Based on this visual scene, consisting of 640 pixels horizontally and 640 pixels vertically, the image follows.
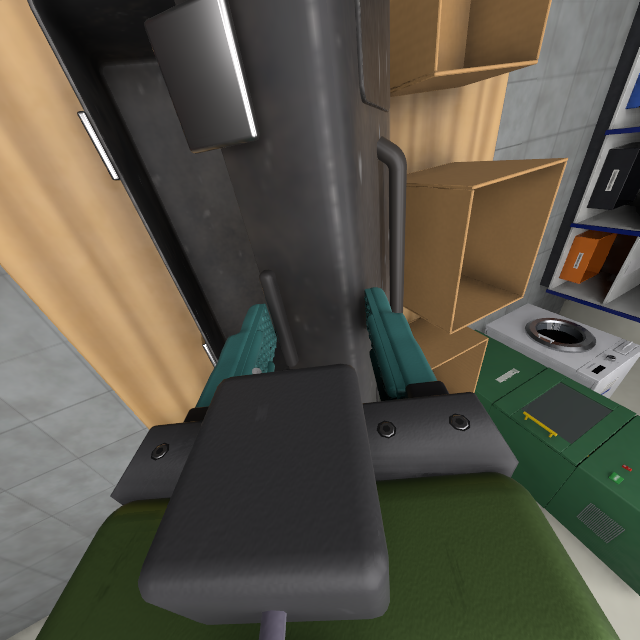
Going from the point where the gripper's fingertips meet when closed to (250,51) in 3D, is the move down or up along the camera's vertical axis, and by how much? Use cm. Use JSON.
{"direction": "up", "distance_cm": 9.2}

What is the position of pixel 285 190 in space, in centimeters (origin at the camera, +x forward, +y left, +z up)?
(11.5, 1.5, 5.8)

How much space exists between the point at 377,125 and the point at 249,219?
4.57 inches

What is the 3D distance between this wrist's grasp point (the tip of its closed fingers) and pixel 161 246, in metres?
0.197

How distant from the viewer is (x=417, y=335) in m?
0.613

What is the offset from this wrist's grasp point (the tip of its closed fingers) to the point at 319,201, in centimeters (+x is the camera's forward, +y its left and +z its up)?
(-4.4, -0.1, 5.0)

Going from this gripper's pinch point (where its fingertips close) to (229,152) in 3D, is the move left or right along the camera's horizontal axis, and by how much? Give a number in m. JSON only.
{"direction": "left", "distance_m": 0.038}

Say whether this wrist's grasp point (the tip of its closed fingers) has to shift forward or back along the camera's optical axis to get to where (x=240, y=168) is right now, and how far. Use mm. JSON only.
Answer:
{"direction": "back", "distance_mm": 44}

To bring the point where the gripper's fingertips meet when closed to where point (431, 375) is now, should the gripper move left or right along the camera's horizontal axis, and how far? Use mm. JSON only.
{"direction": "right", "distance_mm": 40}

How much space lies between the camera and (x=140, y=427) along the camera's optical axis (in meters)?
1.357

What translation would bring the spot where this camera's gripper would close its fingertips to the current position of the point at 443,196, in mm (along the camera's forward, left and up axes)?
(180, -163, 159)

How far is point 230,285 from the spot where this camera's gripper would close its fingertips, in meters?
0.300

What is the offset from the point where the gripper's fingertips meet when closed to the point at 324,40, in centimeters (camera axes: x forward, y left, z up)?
(-7.2, -0.3, 9.1)

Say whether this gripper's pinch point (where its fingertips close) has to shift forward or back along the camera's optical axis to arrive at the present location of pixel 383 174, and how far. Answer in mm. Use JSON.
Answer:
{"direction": "forward", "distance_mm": 53}

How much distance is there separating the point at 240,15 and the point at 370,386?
19.9cm

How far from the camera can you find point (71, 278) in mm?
328

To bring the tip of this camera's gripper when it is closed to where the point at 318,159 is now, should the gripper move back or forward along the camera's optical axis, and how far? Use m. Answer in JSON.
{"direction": "back", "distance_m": 0.053}

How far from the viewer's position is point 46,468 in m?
1.239

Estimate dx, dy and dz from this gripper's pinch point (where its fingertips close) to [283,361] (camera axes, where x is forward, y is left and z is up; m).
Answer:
(0.265, 0.059, -0.071)

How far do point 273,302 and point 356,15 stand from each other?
0.128 m
